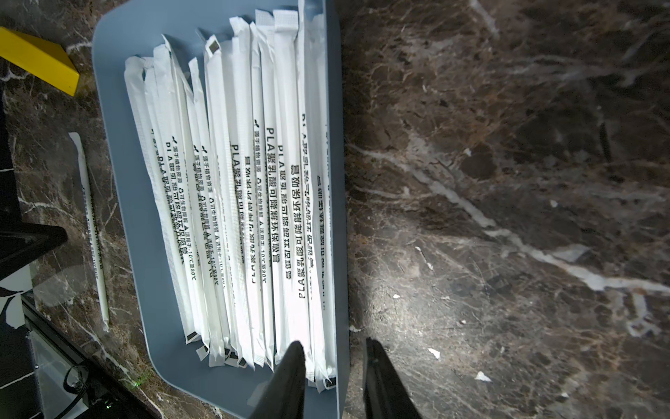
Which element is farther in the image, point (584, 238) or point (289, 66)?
point (289, 66)

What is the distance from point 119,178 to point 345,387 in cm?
22.9

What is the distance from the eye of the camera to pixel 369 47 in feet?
0.452

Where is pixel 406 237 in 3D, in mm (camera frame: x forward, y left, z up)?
(148, -47, -13)

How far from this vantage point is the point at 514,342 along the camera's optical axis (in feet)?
0.442

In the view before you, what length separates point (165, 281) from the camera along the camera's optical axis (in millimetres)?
215

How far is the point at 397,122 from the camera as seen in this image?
139mm

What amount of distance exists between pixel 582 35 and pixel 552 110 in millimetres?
29

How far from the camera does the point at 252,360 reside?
20.7cm

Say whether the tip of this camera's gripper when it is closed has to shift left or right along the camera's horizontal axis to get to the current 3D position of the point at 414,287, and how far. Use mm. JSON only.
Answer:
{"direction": "right", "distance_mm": 53}

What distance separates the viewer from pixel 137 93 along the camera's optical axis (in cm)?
18.5

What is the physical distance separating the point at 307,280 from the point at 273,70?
138mm

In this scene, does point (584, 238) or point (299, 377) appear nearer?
point (299, 377)

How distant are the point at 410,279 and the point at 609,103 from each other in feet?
0.397

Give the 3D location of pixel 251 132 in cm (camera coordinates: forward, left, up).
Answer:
(17.0, 5.8, 5.5)

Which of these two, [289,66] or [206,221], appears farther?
[206,221]

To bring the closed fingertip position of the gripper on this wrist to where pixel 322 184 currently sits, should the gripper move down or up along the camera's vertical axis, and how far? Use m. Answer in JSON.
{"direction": "up", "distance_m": 0.069}

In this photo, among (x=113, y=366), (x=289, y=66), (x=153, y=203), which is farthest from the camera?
(x=113, y=366)

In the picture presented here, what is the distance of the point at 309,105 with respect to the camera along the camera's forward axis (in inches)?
5.85

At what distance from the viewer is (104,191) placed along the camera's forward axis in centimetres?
27.5

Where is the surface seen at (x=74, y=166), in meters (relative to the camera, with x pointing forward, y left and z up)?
(0.291, 0.320, 0.056)

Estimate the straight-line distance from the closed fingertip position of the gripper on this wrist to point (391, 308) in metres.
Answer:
0.077

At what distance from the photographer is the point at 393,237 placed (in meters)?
0.151

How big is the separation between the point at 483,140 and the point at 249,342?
22.2cm

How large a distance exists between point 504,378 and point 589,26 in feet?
0.565

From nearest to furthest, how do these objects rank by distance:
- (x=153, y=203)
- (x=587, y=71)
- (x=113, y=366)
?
(x=587, y=71) < (x=153, y=203) < (x=113, y=366)

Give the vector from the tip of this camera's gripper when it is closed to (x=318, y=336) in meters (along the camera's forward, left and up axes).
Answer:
(0.084, 0.011, -0.035)
